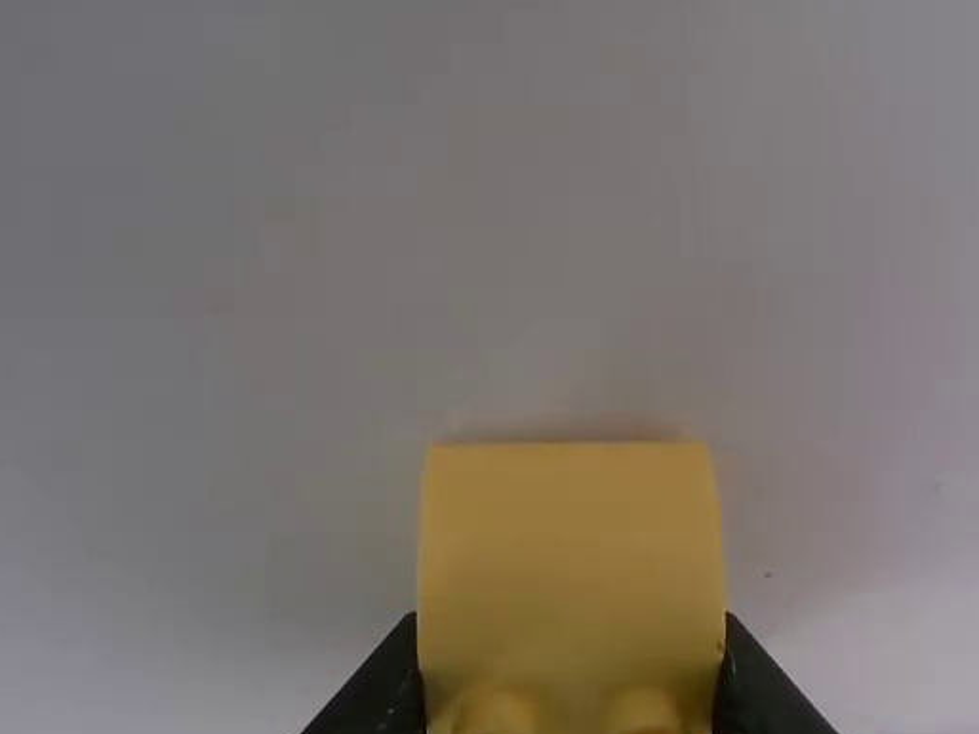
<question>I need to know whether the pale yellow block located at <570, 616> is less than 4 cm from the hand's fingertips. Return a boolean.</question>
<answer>true</answer>
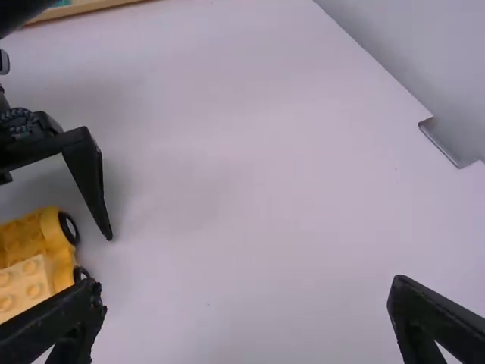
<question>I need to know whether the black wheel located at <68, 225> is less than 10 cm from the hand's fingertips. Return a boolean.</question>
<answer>false</answer>
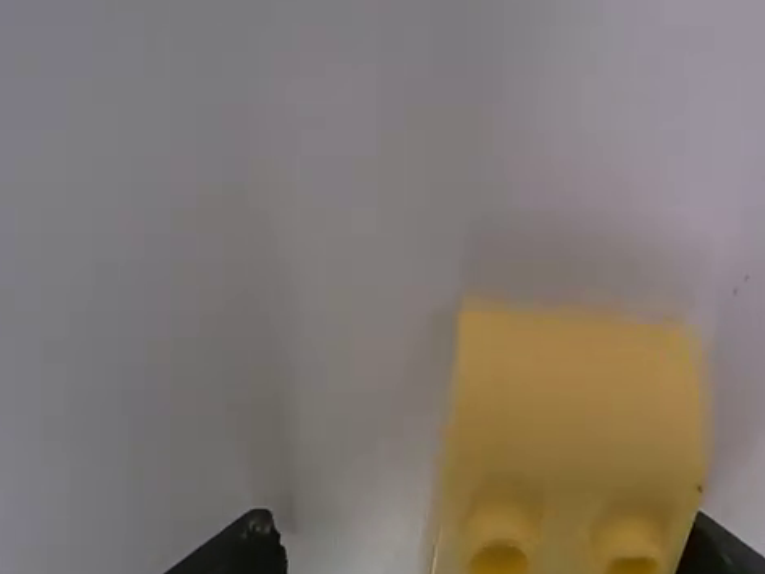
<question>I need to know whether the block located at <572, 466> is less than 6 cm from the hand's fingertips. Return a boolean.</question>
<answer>true</answer>
